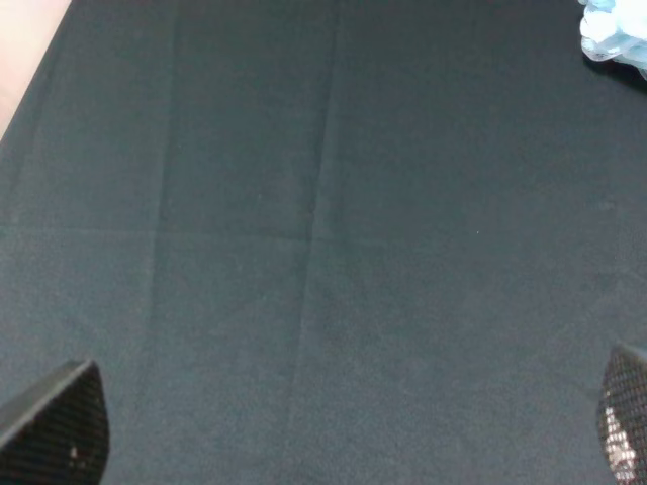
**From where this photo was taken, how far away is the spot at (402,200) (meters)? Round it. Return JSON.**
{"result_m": 0.41}

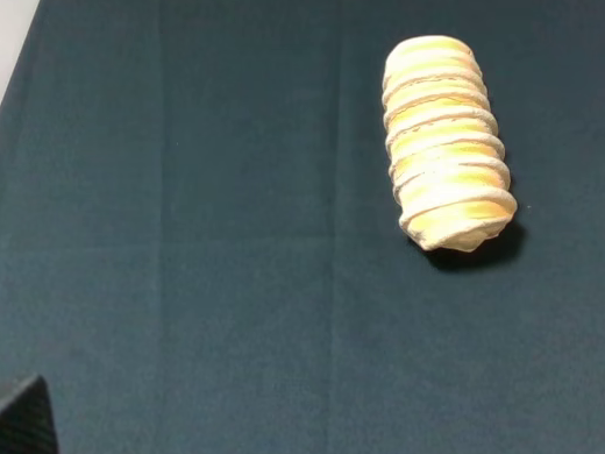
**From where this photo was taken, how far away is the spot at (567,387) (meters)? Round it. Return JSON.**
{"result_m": 0.34}

